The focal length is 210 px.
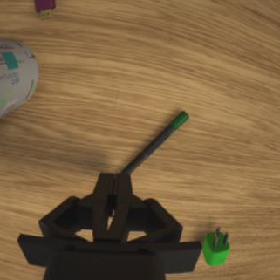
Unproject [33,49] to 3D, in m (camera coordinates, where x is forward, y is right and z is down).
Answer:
(0.133, -0.076, -0.066)

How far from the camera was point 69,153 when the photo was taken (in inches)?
6.60

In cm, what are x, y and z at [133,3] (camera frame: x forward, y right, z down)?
(12.7, -0.4, -9.5)

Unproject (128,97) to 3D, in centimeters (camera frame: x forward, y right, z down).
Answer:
(15.4, -0.8, -3.1)

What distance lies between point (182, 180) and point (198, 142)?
1.47 inches

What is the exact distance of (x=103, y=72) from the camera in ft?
0.477

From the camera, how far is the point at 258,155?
0.600 feet

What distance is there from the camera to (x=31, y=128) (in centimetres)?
15.6

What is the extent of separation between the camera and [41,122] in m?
0.155

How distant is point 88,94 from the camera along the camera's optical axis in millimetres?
151

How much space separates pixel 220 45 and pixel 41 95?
13.9cm

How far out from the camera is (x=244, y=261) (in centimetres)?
25.6

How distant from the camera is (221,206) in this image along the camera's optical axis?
20.4 centimetres

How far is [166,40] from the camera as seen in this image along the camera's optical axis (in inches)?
5.50
